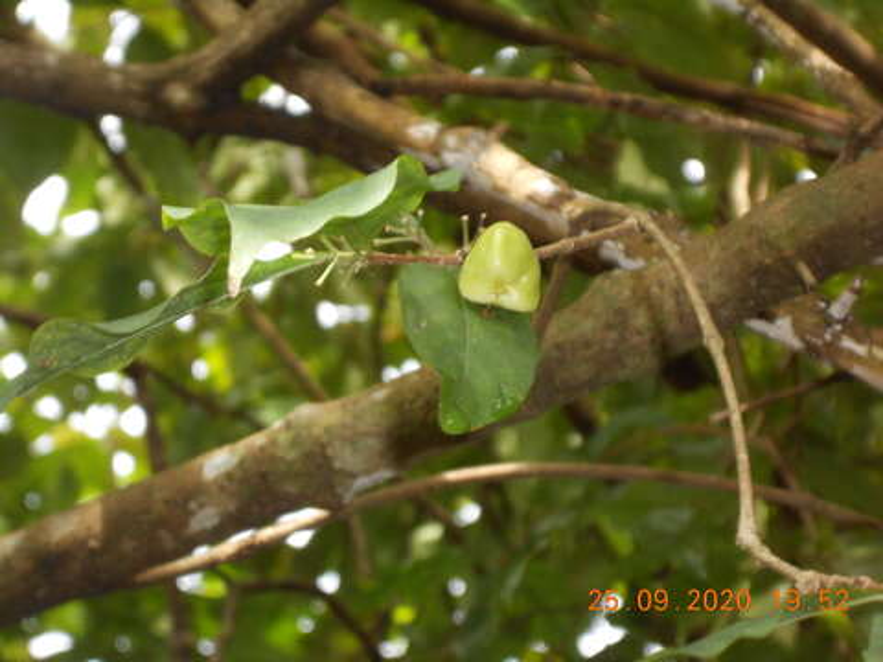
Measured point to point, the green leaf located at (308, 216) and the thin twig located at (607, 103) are 9.9 inches apart.
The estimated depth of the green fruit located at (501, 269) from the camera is 17.7 inches.
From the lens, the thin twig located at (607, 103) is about 25.1 inches away.
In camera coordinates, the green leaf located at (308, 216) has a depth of 16.1 inches.
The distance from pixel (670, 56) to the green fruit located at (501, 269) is 10.6 inches.
